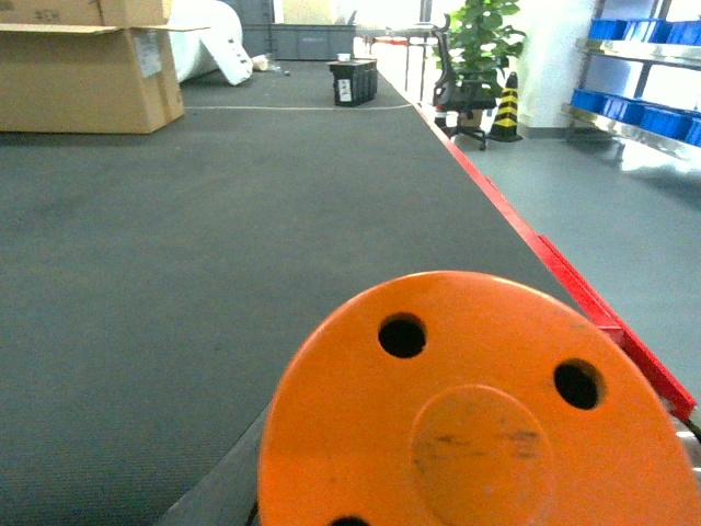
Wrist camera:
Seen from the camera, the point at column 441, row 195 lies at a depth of 31.9in.
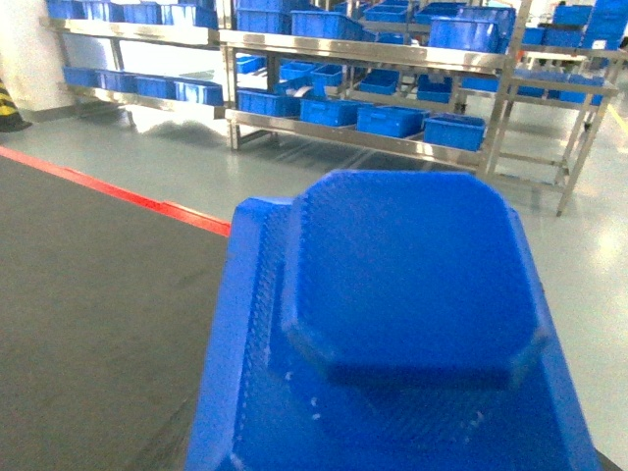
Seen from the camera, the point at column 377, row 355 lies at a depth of 2.3in.
